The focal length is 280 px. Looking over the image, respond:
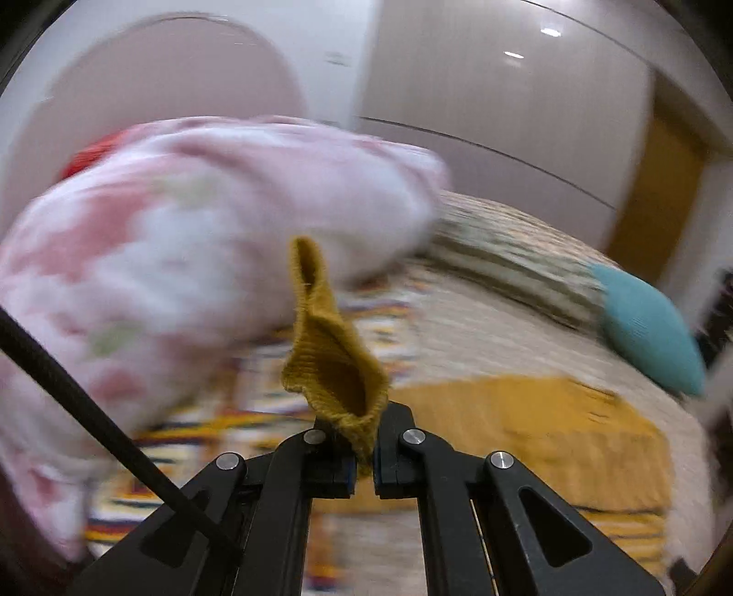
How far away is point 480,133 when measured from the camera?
5.143 feet

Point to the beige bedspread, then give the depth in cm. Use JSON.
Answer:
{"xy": [481, 330], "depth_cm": 45.7}

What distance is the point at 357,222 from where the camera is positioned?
0.343 meters

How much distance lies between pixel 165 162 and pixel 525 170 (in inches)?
81.72

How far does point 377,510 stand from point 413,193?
18.57 inches

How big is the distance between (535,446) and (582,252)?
85.4cm

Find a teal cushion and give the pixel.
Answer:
[651, 339]

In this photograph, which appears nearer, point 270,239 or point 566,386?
point 270,239

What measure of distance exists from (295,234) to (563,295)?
1.645 ft

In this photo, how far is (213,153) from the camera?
228 mm

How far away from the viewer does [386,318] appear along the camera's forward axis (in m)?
0.453

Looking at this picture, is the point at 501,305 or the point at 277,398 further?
the point at 501,305

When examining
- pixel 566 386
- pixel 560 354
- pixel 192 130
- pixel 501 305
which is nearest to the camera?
pixel 192 130

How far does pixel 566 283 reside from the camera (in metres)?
0.460

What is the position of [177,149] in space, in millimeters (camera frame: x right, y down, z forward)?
(-199, -169, 216)

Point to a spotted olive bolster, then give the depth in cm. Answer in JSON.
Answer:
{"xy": [513, 266], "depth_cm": 49.9}

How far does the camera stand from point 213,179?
0.227m

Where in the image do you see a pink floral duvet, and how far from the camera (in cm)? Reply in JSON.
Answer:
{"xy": [174, 257], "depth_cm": 20.6}

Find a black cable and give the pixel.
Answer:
[92, 422]

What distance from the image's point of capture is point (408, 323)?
1.475 feet

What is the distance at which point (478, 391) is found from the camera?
34.9 centimetres

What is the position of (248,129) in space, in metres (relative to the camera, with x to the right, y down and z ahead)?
(-0.139, -0.214, 0.270)
